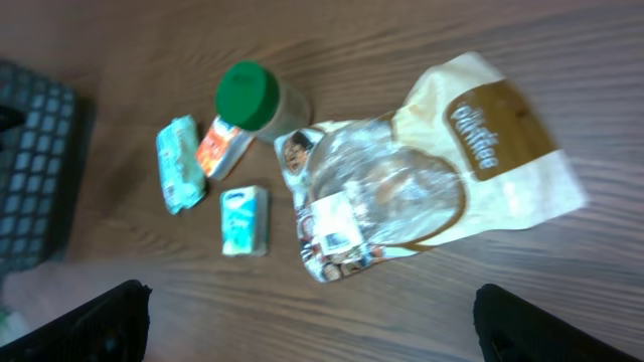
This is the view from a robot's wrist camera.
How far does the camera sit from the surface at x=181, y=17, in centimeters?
About 54.6 centimeters.
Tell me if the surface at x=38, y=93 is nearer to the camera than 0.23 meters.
Nope.
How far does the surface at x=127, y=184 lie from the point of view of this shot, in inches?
About 21.5 inches.
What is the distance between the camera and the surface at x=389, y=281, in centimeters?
About 29.5 centimeters.
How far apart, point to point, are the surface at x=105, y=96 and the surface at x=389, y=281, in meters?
About 0.650 meters.
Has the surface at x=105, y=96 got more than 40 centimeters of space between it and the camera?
Yep.
